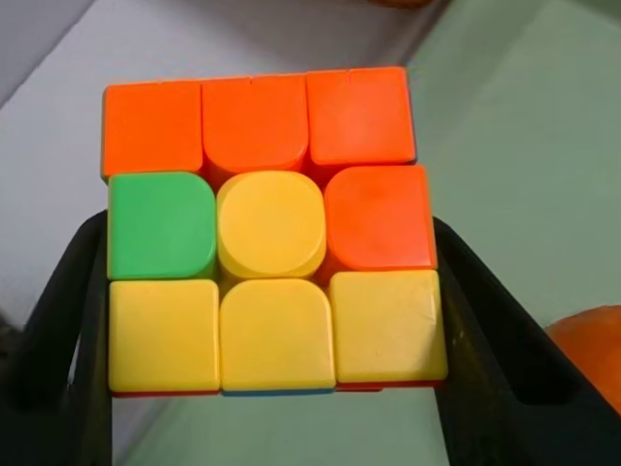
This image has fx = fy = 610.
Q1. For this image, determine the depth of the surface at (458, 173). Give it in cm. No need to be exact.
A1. 31 centimetres.

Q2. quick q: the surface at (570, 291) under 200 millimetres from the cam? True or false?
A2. False.

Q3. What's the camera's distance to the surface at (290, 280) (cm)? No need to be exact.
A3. 11 centimetres.

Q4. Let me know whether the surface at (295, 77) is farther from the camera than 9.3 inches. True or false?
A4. False.

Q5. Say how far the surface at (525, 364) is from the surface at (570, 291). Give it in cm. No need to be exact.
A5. 21 centimetres.

